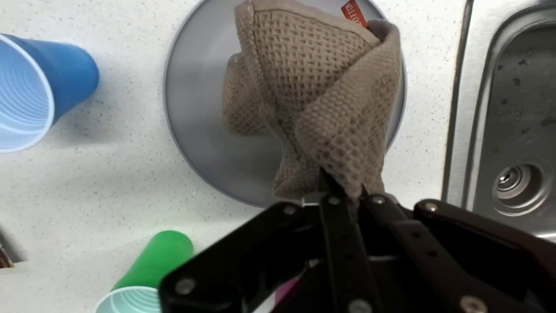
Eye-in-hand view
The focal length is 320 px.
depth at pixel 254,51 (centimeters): 15
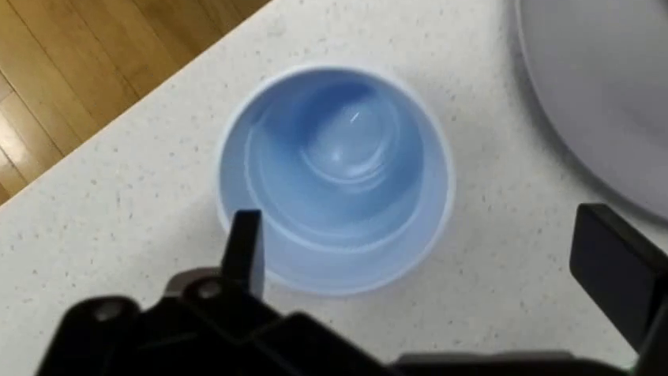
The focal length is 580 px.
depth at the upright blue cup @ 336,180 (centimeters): 34
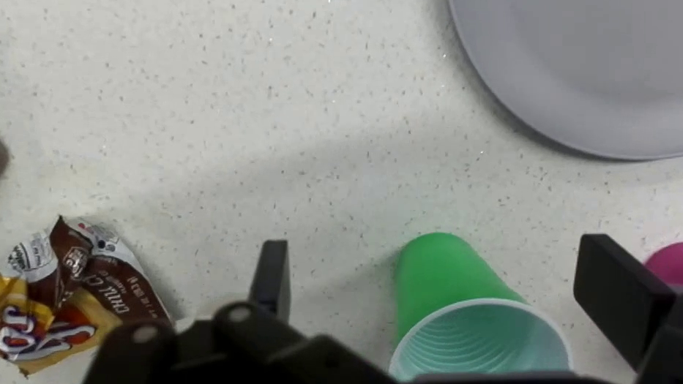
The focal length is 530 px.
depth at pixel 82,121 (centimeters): 34
